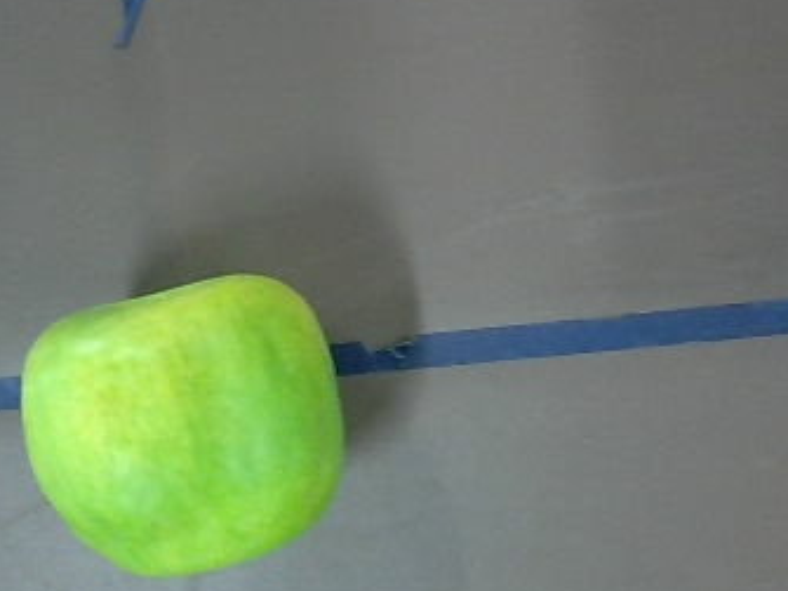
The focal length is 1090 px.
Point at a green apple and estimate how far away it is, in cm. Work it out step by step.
Pixel: (182, 413)
Edges: (34, 467), (338, 393)
Size in pixels = sqrt((338 - 34)**2 + (467 - 393)**2) = 313 px
Physical size ~ 7.7 cm
Depth = focal length * physical size / size in pixels = 1090 * 7.7 / 313 = 26.8 cm
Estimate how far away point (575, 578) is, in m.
0.32
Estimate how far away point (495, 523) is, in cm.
31.9
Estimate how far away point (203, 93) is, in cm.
32.2
